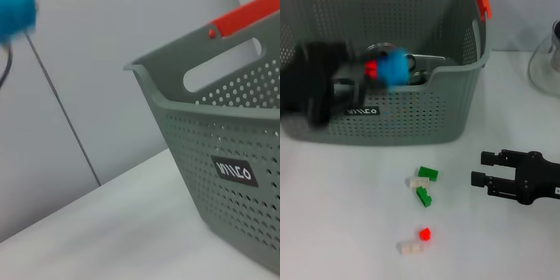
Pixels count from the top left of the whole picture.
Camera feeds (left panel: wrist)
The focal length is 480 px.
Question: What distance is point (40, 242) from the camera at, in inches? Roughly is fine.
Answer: 27 inches

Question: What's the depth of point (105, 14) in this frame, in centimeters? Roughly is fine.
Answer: 81 centimeters

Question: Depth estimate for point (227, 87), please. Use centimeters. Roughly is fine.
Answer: 57 centimeters

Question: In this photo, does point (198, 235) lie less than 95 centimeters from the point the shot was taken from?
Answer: Yep

